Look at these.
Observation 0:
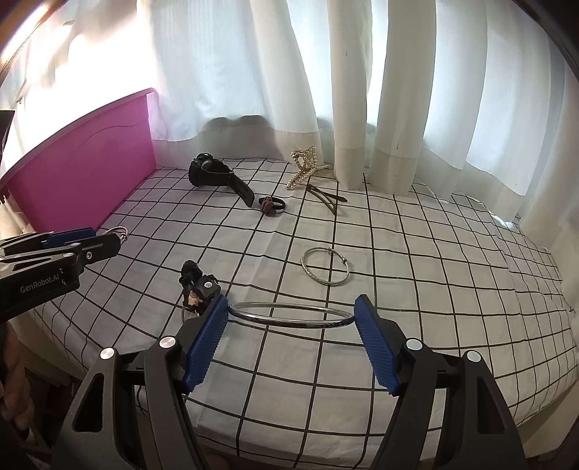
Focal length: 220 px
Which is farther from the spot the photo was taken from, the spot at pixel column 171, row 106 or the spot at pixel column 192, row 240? The spot at pixel column 171, row 106
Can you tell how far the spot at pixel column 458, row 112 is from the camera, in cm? About 22.4 cm
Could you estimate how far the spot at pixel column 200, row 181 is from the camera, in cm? About 30.1 cm
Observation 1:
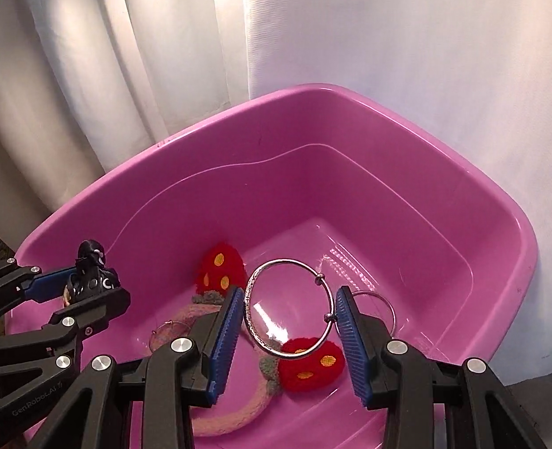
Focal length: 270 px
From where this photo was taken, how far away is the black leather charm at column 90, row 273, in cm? About 13.7 cm
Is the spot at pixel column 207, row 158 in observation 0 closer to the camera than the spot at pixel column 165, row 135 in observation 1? Yes
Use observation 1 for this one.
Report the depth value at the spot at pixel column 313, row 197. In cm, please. About 33.3 cm
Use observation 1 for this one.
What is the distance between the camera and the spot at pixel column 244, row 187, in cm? About 27.5 cm
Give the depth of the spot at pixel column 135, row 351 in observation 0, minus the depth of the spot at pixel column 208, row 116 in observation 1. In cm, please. -31.4 cm
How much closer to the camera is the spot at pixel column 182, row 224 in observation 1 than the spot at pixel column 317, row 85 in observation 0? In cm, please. 5.1 cm
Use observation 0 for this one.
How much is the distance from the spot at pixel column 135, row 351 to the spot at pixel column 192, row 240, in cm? About 14.6 cm
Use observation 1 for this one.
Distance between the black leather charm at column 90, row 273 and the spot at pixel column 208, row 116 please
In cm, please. About 39.9 cm
